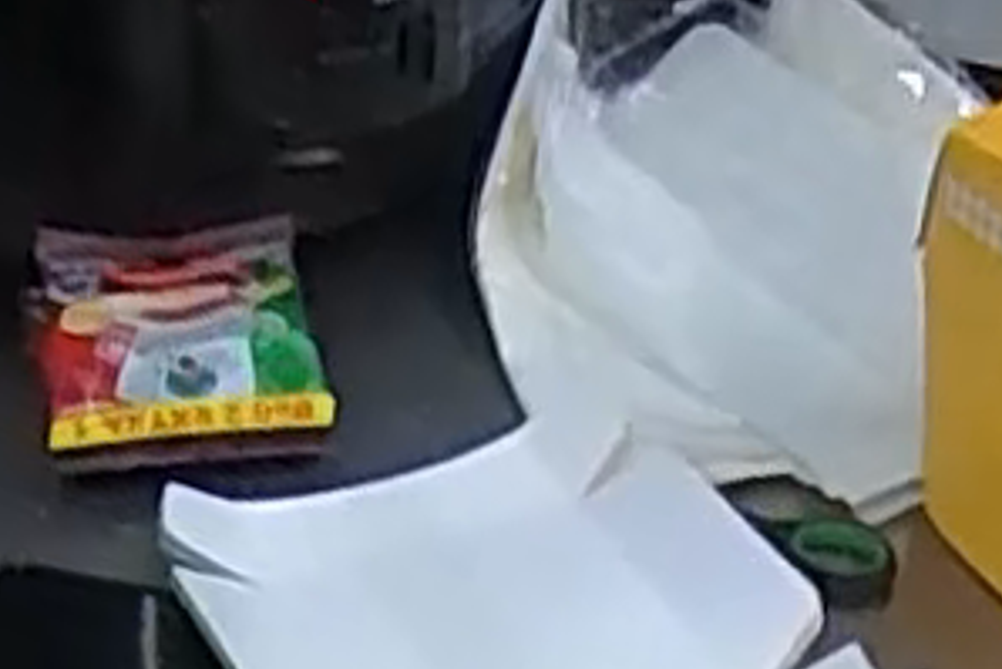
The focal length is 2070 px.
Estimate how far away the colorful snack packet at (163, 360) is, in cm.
71.3
